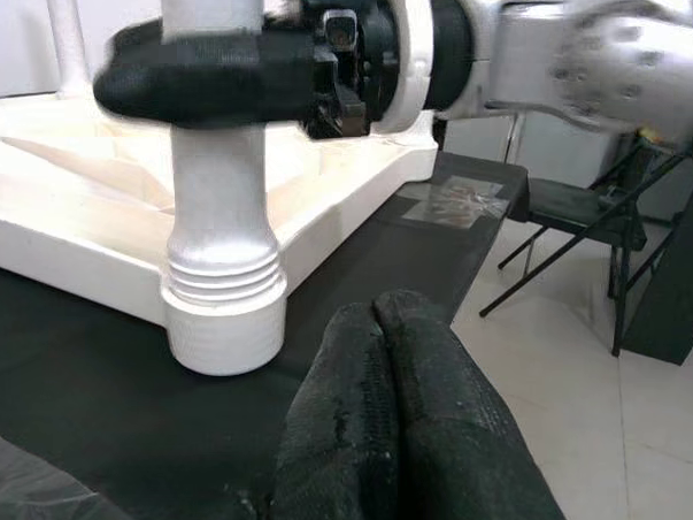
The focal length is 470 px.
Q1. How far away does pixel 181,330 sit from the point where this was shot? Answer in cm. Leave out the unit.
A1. 20.2

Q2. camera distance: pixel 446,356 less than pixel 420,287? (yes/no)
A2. yes

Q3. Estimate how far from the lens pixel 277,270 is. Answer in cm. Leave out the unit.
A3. 21.3

